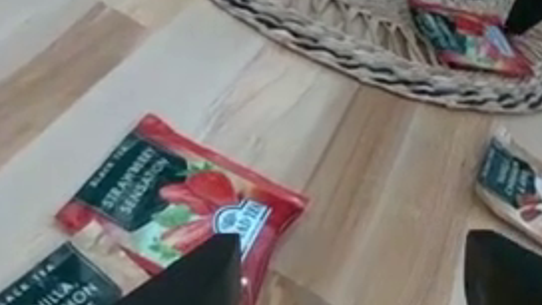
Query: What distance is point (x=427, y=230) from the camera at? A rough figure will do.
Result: Roughly 29 centimetres.
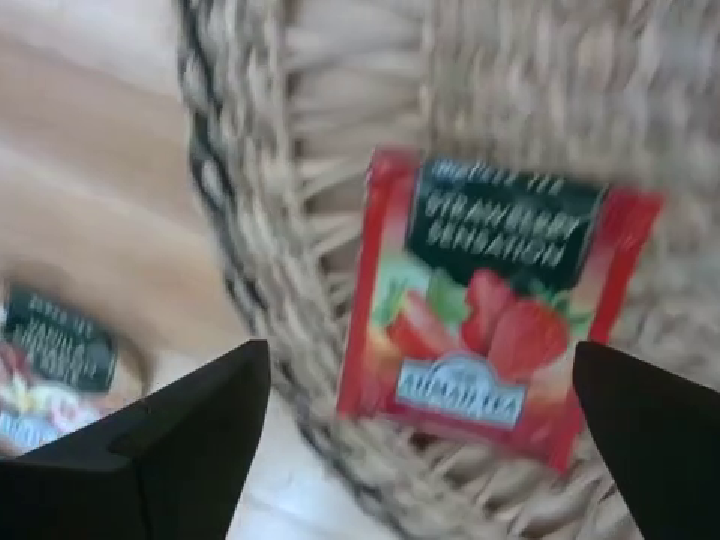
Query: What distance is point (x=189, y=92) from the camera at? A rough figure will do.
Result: Roughly 13 centimetres.
